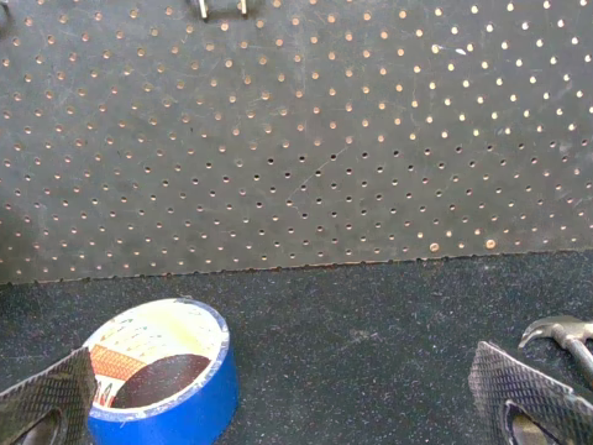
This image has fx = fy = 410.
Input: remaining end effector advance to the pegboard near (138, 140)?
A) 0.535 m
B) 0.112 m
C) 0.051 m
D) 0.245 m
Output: D) 0.245 m
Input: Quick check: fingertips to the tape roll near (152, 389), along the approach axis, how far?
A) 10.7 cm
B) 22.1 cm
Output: A) 10.7 cm
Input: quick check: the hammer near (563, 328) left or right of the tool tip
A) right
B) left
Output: A) right
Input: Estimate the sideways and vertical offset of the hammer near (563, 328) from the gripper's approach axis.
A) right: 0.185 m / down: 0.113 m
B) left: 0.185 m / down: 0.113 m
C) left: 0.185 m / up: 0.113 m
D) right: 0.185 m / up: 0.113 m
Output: A) right: 0.185 m / down: 0.113 m
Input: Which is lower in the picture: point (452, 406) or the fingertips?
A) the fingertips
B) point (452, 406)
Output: B) point (452, 406)
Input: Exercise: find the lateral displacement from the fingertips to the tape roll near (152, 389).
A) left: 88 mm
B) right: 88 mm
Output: A) left: 88 mm
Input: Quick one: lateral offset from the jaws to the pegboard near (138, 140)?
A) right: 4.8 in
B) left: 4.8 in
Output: B) left: 4.8 in
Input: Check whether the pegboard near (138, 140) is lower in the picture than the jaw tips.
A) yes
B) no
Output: B) no
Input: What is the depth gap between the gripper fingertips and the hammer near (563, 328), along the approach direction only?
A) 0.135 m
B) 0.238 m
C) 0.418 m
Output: A) 0.135 m
